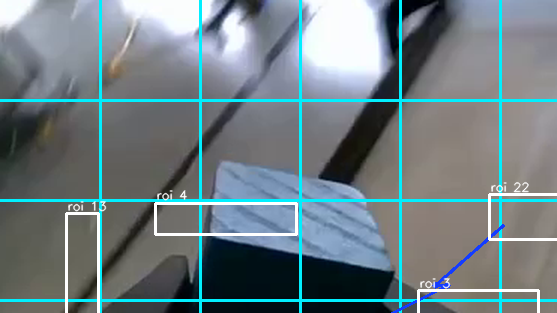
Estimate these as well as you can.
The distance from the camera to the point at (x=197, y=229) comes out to 1.7 meters.
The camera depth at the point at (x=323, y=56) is 2.2 meters.
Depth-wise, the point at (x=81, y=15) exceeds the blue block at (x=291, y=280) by 3.9 meters.
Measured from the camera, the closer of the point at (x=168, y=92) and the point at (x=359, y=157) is the point at (x=359, y=157).
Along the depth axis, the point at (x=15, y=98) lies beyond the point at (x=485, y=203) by 2.5 meters.
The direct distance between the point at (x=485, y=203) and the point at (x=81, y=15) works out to 4.2 meters.
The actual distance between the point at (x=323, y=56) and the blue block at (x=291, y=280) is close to 2.2 meters.
